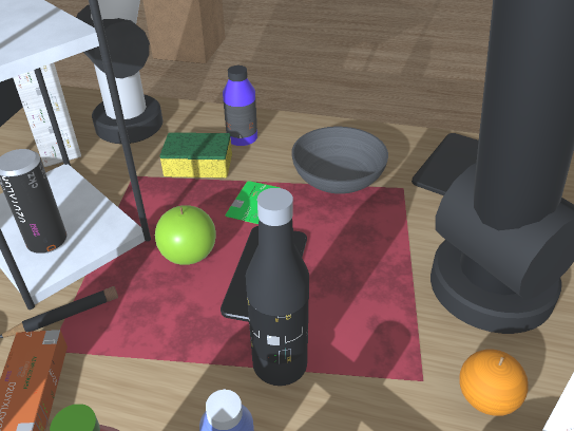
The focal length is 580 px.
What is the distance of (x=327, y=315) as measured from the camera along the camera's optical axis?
68.4cm

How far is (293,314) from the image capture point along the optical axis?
21.35 inches

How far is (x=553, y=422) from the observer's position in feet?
1.70

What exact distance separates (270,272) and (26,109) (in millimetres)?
540

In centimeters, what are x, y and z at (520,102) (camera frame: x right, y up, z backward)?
(19.3, 9.3, -48.6)

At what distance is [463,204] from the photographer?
2.074 ft

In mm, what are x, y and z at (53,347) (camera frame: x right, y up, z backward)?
(-251, -141, -613)

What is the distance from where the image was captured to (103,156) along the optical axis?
934mm

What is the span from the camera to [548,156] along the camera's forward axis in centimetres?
52.1

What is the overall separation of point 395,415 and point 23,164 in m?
0.50

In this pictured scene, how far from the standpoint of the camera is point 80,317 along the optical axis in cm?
68.4

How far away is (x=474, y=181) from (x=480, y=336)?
17.6cm

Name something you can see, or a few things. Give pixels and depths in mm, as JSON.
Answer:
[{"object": "sponge", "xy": [196, 154], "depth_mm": 864}, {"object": "marker", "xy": [62, 312], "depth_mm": 672}]

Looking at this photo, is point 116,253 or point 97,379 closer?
point 97,379

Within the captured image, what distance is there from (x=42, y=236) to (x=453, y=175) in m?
0.58

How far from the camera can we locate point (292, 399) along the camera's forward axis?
602 millimetres
